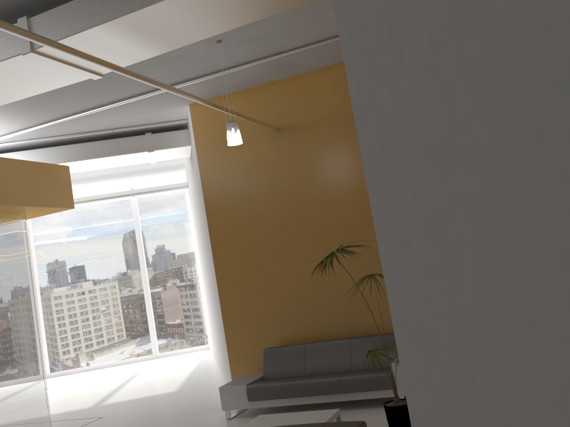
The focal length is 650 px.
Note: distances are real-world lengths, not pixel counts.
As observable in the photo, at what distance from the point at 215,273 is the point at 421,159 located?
27.8ft

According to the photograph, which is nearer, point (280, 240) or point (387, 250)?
point (387, 250)

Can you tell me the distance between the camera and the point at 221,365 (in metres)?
12.0

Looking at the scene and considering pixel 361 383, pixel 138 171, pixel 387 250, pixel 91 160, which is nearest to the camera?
pixel 387 250

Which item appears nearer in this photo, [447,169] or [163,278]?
[447,169]

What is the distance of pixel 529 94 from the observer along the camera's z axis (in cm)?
99

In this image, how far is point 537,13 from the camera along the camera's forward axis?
3.08ft

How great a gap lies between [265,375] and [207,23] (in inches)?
197

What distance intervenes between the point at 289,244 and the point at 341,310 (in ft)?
3.86

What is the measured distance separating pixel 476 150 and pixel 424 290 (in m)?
0.46

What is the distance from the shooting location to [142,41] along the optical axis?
5855 millimetres

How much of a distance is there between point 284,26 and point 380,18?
610 centimetres

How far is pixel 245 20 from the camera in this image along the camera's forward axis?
5837 mm

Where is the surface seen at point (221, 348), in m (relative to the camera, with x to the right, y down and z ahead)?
(-1.11, 2.34, 11.37)

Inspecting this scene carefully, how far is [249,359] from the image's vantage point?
954cm

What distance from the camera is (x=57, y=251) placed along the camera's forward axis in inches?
676

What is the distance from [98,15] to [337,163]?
14.9ft

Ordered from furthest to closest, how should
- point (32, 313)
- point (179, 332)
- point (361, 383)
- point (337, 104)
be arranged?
point (179, 332), point (32, 313), point (337, 104), point (361, 383)

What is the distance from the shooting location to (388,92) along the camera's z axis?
1562 millimetres

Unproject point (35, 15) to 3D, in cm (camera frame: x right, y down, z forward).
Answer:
(-233, -185, 598)

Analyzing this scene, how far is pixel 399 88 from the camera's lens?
149 cm

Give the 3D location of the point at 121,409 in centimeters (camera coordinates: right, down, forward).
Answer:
(-263, 315, 1052)

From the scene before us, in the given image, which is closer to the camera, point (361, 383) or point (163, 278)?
point (361, 383)
